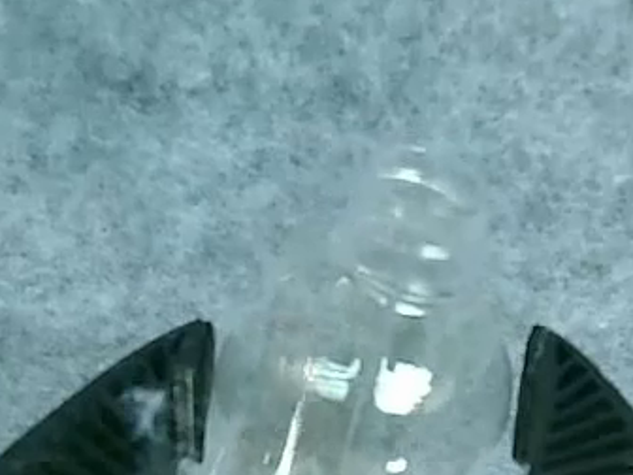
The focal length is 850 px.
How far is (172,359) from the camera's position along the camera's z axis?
111mm

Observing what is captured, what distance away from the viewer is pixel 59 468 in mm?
96

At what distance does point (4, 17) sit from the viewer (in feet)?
0.386

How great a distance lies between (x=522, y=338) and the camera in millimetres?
139

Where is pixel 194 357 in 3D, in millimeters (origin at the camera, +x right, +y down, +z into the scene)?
(-16, 16, 112)

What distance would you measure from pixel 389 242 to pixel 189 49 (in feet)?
0.139

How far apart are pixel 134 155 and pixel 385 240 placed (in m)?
0.041

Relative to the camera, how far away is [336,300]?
0.132 meters

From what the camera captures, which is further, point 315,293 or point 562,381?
point 315,293

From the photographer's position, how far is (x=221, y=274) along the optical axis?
138 mm

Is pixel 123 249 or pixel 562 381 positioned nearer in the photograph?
pixel 562 381

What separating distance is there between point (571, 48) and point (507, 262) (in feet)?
0.114

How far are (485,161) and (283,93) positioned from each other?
0.031 metres

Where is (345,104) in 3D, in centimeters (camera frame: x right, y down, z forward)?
(0.4, -1.9, 12.2)

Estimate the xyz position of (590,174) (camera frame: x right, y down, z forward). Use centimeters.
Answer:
(4.0, -0.9, 12.5)

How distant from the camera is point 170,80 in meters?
0.121

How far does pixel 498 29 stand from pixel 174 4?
0.045m

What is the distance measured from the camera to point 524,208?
0.129 m

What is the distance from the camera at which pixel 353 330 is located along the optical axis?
0.132 m

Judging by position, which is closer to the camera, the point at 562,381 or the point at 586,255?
the point at 562,381

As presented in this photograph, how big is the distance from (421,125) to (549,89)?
0.060 ft
